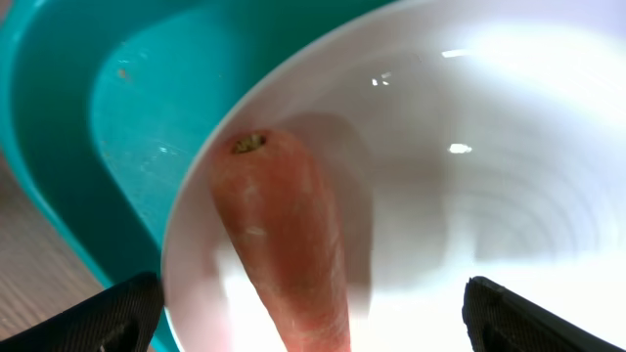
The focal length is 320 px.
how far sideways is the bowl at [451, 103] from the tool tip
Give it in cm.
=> 4.1 cm right.
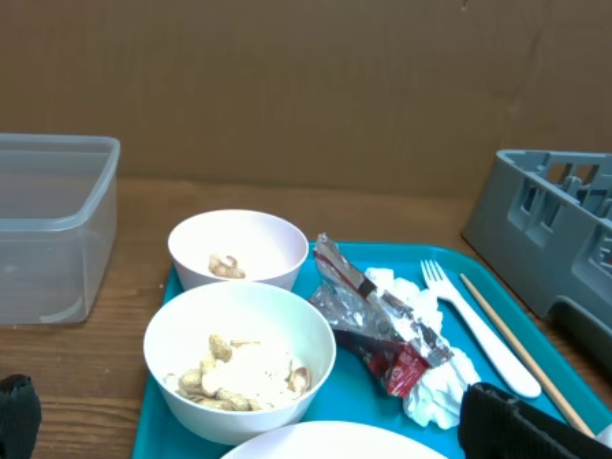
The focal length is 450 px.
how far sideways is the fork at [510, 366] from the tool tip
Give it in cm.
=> 19.1 cm right.
